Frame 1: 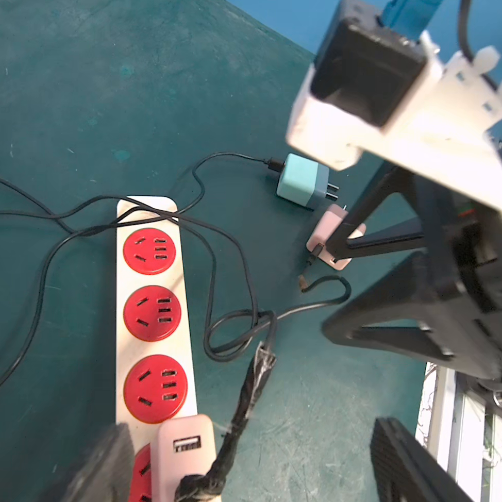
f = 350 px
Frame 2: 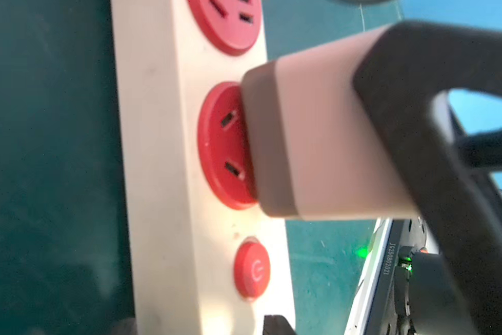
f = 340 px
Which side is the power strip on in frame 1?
Left
